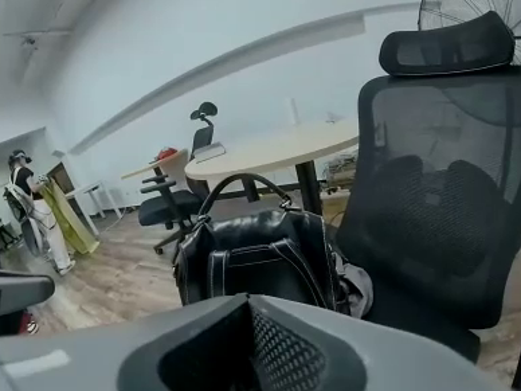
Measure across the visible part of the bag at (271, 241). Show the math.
Real span: about 19.4 cm
Opposite edges: (185, 237), (327, 244)
Apparent span = sqrt((327 - 185)^2 + (244 - 237)^2) = 142 px
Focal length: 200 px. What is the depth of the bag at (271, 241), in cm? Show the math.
Distance = focal length * real span / apparent span = 200 * 19.4 / 142 = 27.3 cm
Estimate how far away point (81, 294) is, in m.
1.464
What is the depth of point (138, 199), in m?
3.004
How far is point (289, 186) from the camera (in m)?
2.057
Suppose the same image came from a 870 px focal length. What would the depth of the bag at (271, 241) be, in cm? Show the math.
Distance = focal length * real span / apparent span = 870 * 19.4 / 142 = 118.9 cm
